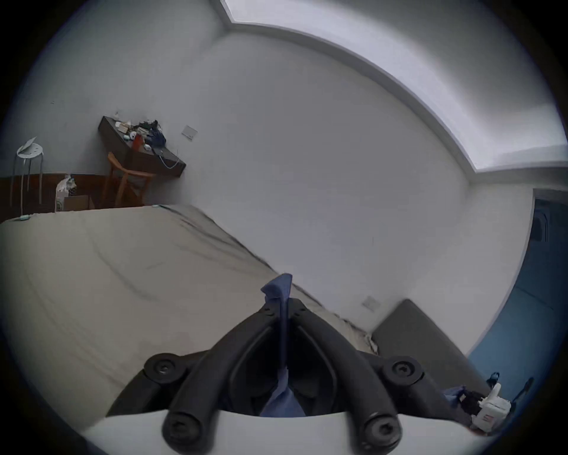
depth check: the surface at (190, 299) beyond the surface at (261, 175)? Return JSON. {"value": false}
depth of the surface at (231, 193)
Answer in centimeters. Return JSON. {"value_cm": 124.0}
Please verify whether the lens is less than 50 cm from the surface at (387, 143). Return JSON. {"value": false}
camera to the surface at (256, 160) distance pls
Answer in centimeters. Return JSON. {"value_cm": 118.6}
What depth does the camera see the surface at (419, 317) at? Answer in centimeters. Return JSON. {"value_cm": 88.8}
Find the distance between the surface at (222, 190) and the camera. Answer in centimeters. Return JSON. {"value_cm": 124.5}
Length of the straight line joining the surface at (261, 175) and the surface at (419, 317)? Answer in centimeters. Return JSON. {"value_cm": 164.2}
